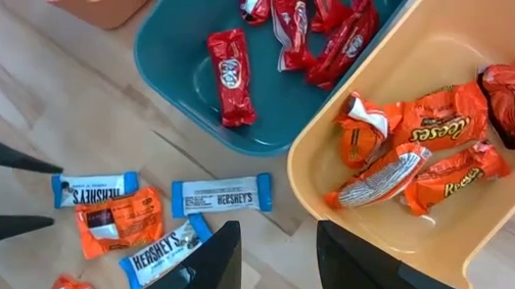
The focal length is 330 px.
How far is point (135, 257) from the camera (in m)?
0.312
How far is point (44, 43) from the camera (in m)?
0.351
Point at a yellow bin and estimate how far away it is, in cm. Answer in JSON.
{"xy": [454, 36], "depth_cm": 26.7}
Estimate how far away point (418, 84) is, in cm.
27.4
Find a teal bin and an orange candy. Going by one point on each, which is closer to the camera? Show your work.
Teal bin: pixel (172, 56), depth ≈ 27.8 cm
Orange candy: pixel (476, 163), depth ≈ 24.6 cm
Depths: 24.6 < 27.8
Answer: orange candy
